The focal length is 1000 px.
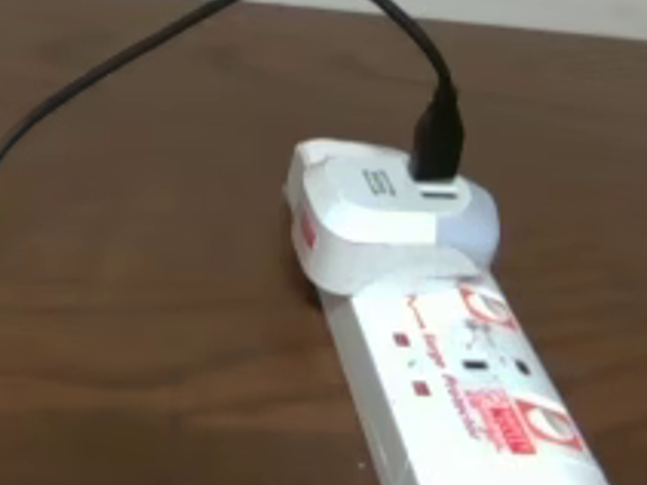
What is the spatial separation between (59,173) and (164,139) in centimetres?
6.0

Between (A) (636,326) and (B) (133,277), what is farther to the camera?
(A) (636,326)

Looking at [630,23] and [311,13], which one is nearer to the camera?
[311,13]

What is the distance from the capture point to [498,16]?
672mm

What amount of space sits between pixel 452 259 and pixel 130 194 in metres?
0.141

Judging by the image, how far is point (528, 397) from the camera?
33.7cm

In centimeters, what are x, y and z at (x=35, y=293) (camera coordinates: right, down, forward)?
(-10.6, 1.9, 35.8)

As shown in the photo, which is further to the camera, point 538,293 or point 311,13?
point 311,13

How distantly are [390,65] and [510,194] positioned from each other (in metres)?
0.127

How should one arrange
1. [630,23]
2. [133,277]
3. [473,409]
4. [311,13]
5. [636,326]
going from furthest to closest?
[630,23]
[311,13]
[636,326]
[133,277]
[473,409]

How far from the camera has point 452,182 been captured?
0.369m

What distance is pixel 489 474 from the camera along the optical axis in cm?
30.7

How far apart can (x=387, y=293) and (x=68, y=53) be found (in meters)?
0.249

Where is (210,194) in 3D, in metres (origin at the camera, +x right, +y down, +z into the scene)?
(-0.050, -0.021, 0.434)

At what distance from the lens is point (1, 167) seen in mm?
418

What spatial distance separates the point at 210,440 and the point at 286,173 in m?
0.167

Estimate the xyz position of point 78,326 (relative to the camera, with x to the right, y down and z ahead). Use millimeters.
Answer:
(-87, 30, 349)

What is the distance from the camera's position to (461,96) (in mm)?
567

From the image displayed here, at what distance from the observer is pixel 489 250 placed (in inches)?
14.53

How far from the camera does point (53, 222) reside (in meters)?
0.395

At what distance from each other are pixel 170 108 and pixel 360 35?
6.54 inches

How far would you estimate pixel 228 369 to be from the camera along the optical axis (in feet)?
1.149

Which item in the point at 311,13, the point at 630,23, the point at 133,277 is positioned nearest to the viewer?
the point at 133,277
